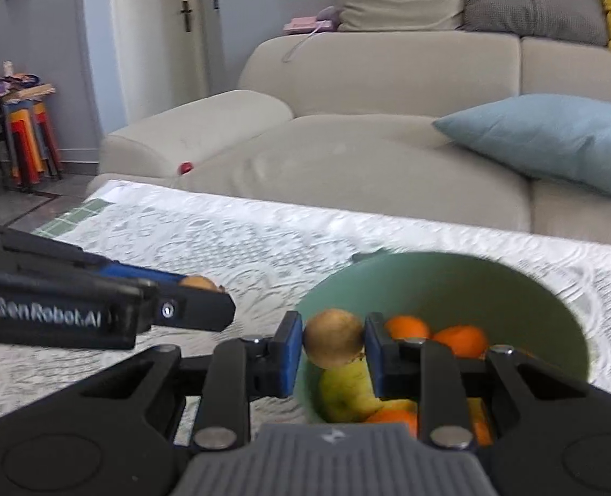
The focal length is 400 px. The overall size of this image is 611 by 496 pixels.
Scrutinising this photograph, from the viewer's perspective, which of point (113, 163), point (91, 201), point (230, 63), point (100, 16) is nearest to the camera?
point (91, 201)

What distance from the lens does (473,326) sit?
30.2 centimetres

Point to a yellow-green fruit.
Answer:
[346, 394]

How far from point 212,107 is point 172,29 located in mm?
1969

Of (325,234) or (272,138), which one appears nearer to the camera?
(325,234)

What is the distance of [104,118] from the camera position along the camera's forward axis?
2186mm

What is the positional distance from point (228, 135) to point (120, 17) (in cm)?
184.9

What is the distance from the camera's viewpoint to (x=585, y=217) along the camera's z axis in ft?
1.663

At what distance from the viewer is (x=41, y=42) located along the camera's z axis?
2.076 metres

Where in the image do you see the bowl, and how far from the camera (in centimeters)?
[529,294], 26.4 centimeters

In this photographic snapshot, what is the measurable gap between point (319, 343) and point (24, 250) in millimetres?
137

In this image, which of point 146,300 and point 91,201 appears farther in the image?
point 91,201

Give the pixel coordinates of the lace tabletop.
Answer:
(233, 241)

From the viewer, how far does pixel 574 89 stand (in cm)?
91.1

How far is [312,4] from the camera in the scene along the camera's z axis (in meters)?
1.346

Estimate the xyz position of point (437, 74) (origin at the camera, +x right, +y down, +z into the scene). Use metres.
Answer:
(0.397, -0.524, 1.094)

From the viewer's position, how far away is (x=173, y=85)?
8.900 feet

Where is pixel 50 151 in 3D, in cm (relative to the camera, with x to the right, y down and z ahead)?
(-180.3, -64.2, 235.9)

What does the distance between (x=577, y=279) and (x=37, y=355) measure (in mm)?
602

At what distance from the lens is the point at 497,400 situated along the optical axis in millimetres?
74
